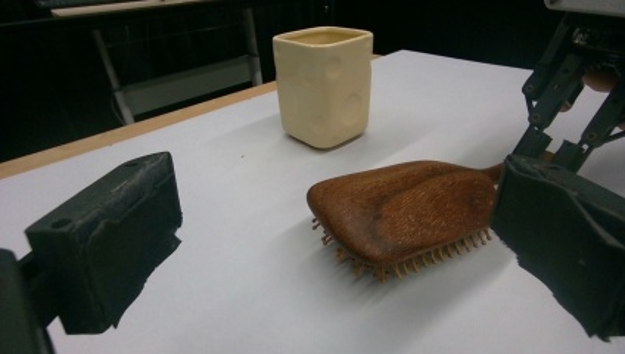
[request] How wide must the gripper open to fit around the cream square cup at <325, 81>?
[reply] 9.8 cm
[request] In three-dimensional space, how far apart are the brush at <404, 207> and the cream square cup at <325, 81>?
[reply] 14.9 cm
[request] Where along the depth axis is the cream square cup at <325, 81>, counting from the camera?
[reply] 29.5 cm
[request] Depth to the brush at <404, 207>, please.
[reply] 20.4 cm
